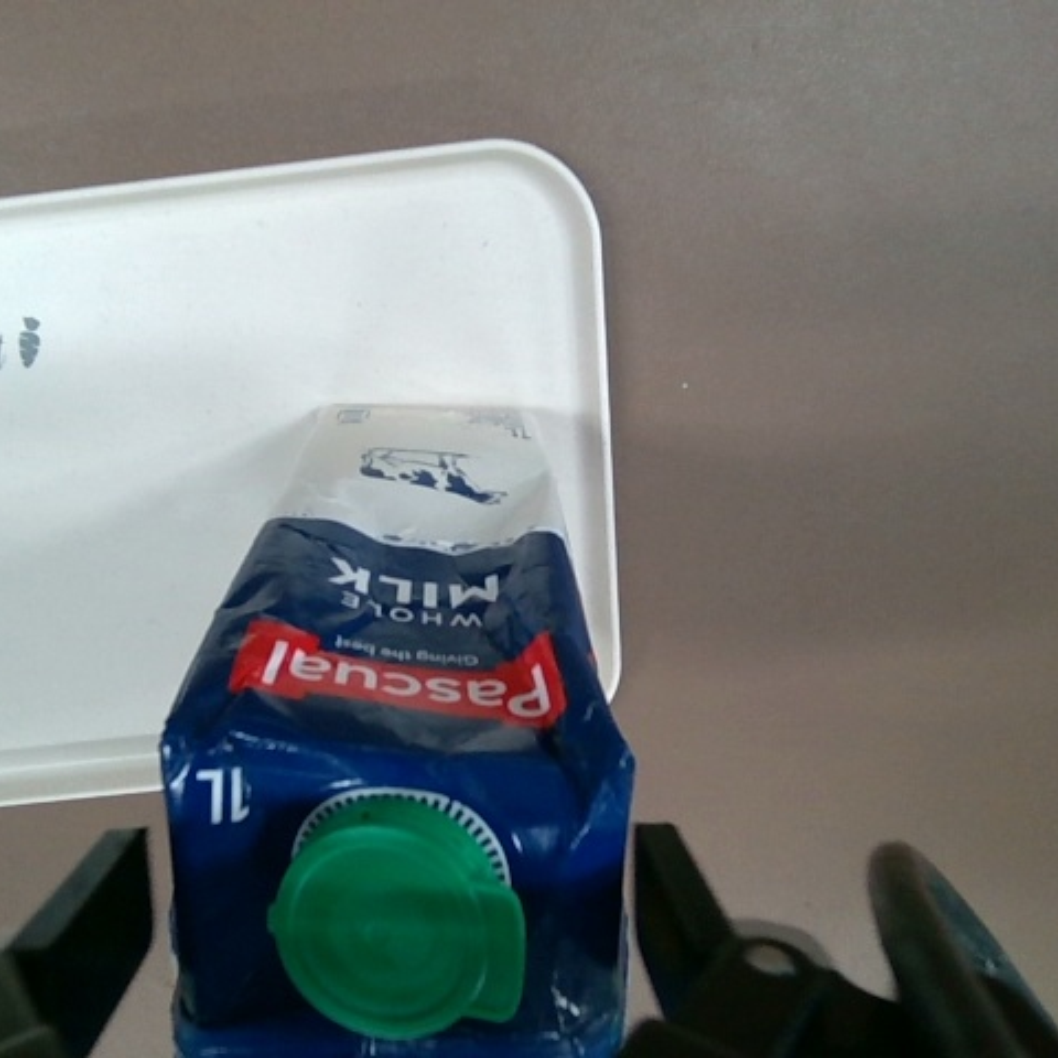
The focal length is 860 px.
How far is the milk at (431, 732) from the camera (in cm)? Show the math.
True size ~ 6.8 cm
Opposite edges: (164, 732), (620, 732)
Size in pixels = 620 - 164 = 456 px
Depth = focal length * true size / size in pixels = 860 * 6.8 / 456 = 12.8 cm
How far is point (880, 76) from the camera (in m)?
0.271
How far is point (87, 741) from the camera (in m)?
0.340
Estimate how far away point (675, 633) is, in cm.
33.5
